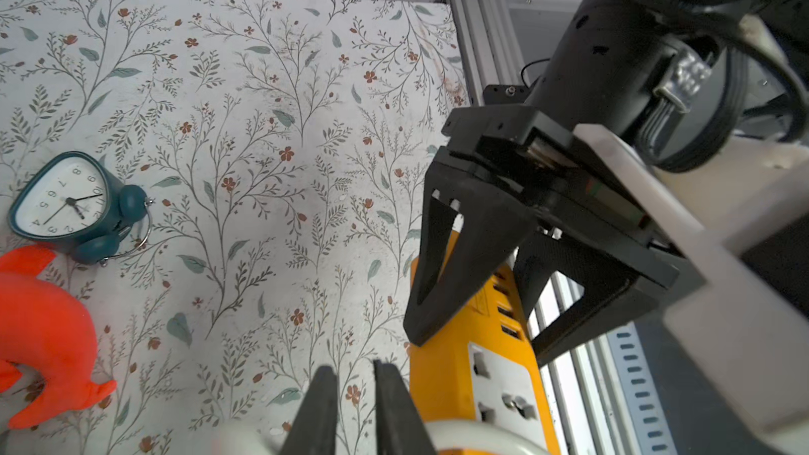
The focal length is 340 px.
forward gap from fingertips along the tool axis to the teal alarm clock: 20.7 centimeters
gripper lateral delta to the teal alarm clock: left by 26.6 centimeters
